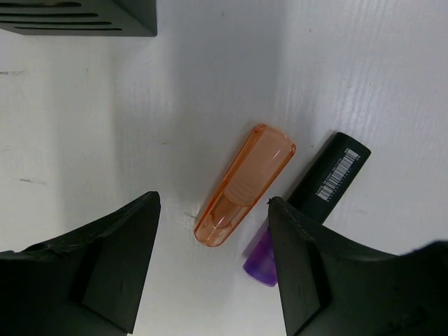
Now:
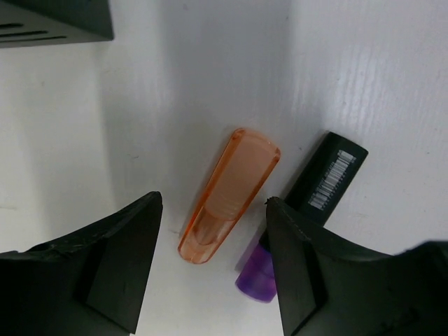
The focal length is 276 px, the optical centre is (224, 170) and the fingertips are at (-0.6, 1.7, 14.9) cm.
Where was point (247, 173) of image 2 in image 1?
[265, 163]
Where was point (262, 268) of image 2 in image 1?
[269, 252]
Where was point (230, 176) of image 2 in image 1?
[250, 165]
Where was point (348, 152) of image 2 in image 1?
[354, 151]
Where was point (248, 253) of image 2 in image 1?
[257, 239]
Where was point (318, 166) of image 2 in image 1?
[326, 162]
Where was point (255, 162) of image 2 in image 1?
[273, 154]
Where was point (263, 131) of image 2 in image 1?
[281, 128]
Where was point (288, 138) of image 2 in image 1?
[302, 136]
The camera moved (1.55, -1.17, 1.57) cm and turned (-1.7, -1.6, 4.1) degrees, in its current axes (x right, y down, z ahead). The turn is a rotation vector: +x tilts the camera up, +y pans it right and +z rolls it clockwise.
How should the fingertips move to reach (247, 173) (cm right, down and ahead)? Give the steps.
Same point in image 1: (265, 163)
Lens distortion: small
With the camera's turn undone = (265, 163) rotated by (1.7, 1.6, -4.1) degrees = (272, 152)
Shift in x = 272 - 247 = 25 px
Pixels from centre = 272 - 224 = 48 px
Depth = (focal length * move right - pixels from centre * move ahead) / shift = (276 * 1.55 - 48 * 1.57) / 25 = (427.8 - 75.36) / 25 = 352.44 / 25 = 14.1 cm
Right of the camera = (x - centre x) * depth / focal length = (247 - 224) * 14.1 / 276 = 1.2 cm
Down from the camera = (y - centre y) * depth / focal length = (173 - 170) * 14.1 / 276 = 0.2 cm
Offset = (right, down, depth) - fingertips = (1.2, 0.2, 14.1) - (-0.6, 1.7, 14.9) = (1.8, -1.5, -0.8) cm
Between the fingers? maybe
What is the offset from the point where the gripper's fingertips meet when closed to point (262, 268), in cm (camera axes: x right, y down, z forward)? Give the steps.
Same point in image 1: (269, 252)
Lens distortion: small
With the camera's turn undone = (269, 252) rotated by (1.7, 1.6, -4.1) degrees = (282, 240)
Shift in y = 240 - 268 = -28 px
Pixels from centre = 240 - 170 = 70 px
Depth = (focal length * move down - pixels from centre * move ahead) / shift = (276 * (-1.17) - 70 * 1.57) / (-28) = (-322.92 - 109.9) / (-28) = -432.82 / (-28) = 15.5 cm
Right of the camera = (x - centre x) * depth / focal length = (262 - 224) * 15.5 / 276 = 2.1 cm
Down from the camera = (y - centre y) * depth / focal length = (268 - 170) * 15.5 / 276 = 5.5 cm
Offset = (right, down, depth) - fingertips = (2.1, 5.5, 15.5) - (-0.6, 1.7, 14.9) = (2.7, 3.8, 0.6) cm
Between the fingers? no
